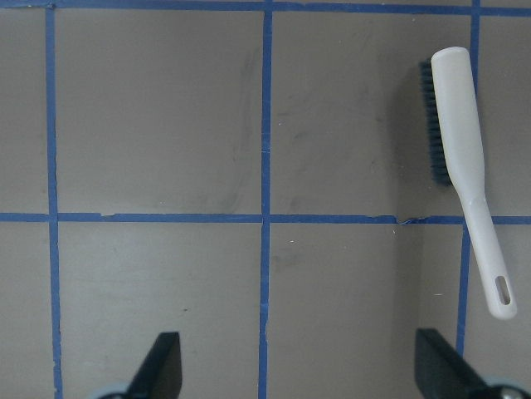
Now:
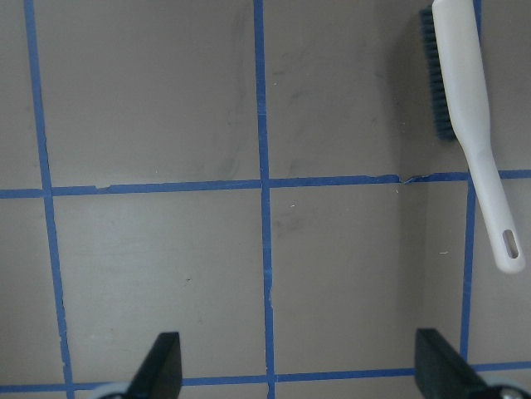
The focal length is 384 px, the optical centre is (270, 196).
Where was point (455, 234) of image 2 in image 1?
[450, 276]
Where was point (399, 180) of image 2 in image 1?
[396, 221]
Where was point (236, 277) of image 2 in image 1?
[233, 309]
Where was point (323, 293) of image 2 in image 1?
[318, 330]
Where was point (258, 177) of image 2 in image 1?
[259, 212]
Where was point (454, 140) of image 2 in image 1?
[449, 185]
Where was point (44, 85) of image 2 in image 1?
[58, 114]
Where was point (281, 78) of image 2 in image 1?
[286, 119]
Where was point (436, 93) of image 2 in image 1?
[434, 140]
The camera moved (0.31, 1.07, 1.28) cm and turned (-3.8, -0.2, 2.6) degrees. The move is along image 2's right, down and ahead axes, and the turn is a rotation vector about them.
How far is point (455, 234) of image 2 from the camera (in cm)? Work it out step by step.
Same point in image 1: (450, 276)
Lens distortion: small
Without the rotation = (450, 276) rotated by (3.8, 0.2, -2.6) degrees = (453, 242)
Disparity in y = 242 - 234 = 8 px, too small to triangulate
Depth by eye ≈ 45.0 cm
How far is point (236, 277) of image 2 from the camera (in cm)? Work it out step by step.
Same point in image 1: (233, 309)
Lens distortion: small
Without the rotation = (233, 309) rotated by (3.8, 0.2, -2.6) degrees = (239, 283)
Disparity in y = 283 - 277 = 6 px, too small to triangulate
Depth by eye ≈ 45.2 cm
